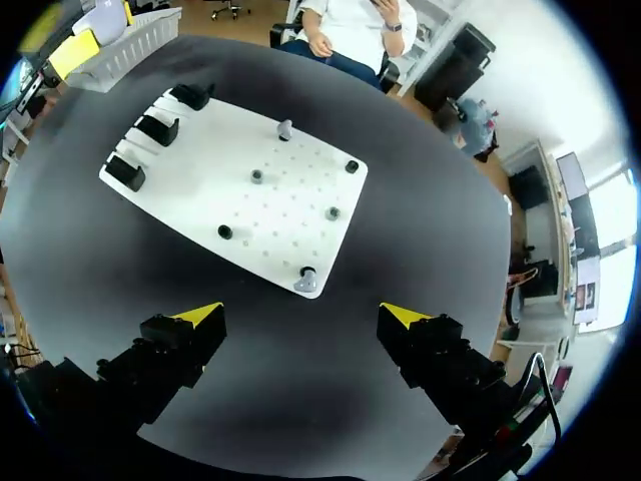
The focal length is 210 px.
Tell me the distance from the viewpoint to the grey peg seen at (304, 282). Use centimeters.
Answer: Around 15.5 centimetres
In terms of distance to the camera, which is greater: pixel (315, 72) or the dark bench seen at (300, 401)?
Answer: Pixel (315, 72)
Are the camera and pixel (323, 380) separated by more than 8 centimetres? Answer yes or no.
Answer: Yes
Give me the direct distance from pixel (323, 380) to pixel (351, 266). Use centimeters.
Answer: Around 12.1 centimetres
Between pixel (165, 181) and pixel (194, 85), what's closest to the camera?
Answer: Pixel (165, 181)
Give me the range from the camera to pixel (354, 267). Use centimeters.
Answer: Around 20.6 centimetres
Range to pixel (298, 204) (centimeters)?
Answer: Around 20.2 centimetres
